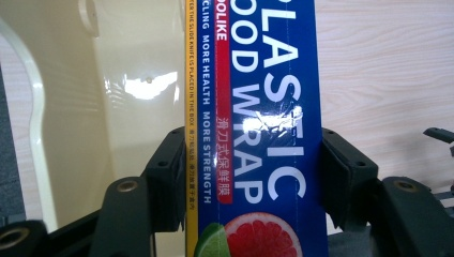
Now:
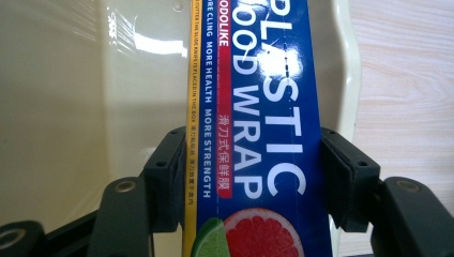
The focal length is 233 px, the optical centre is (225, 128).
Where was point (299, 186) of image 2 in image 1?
moved
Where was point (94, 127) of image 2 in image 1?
[104, 164]
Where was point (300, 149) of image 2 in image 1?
moved
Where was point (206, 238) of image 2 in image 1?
moved
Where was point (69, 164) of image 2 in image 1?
[91, 186]
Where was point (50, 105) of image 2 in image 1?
[80, 152]
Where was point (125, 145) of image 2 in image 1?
[126, 174]
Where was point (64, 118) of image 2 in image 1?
[87, 159]
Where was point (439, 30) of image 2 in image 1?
[333, 59]
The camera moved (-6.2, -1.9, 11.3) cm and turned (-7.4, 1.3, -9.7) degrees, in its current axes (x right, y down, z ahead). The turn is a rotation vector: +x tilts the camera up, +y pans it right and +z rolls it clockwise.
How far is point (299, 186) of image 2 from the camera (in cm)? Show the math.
Same point in image 1: it moved, so can't triangulate
Depth by eye ≈ 8.5 cm
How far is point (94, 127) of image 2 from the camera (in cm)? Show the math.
Same point in image 1: (104, 164)
Lens distortion: small
Without the rotation = (104, 164) rotated by (7.4, -1.3, 9.7) degrees = (96, 113)
Shift in y = 113 − 127 = -14 px
Pixels from centre = 113 − 128 = -15 px
Depth = (focal length × move down − pixels from centre × move ahead) ÷ shift = (233 × (-1.9) − (-15) × 11.3) ÷ (-14) = (-442.7 − (-169.5)) ÷ (-14) = -273.2 ÷ (-14) = 19.5 cm
